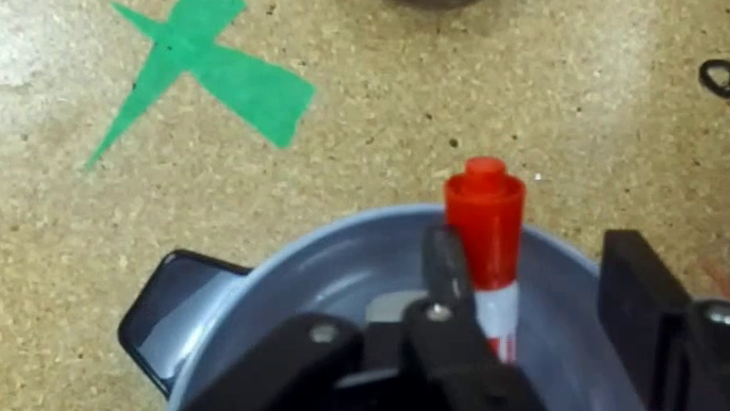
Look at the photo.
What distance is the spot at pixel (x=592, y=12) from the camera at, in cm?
Roughly 25.4 cm.
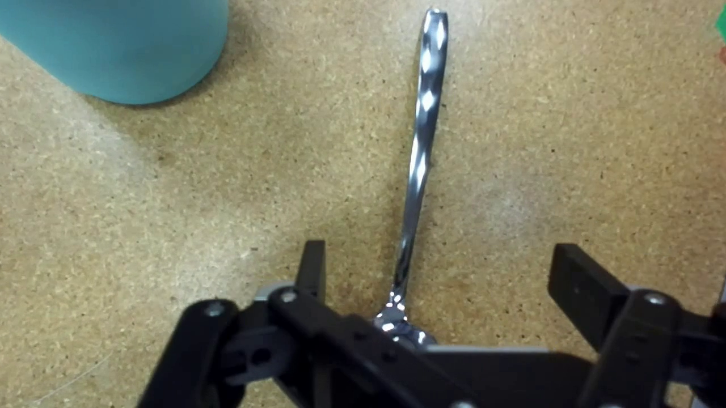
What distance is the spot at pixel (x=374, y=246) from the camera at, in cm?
Roughly 19.8 cm.
